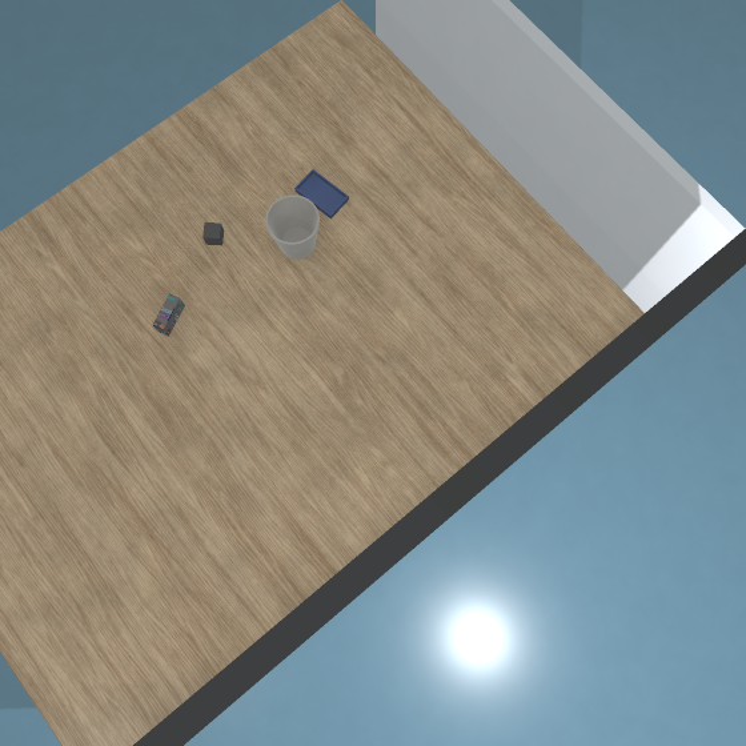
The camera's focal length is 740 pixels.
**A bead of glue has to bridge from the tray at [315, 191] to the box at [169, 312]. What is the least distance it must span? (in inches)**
9.8 inches

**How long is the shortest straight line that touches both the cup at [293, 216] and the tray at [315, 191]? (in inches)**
1.3 inches

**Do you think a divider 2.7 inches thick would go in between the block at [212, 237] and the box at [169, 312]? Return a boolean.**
true

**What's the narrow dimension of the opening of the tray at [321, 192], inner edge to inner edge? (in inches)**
1.6 inches

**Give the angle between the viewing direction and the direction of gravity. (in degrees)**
15 degrees

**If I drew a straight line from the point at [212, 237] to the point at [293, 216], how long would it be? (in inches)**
5.0 inches

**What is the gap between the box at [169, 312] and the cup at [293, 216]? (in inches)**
6.4 inches

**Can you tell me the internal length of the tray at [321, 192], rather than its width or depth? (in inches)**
2.8 inches

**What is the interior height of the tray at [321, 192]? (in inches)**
0.4 inches

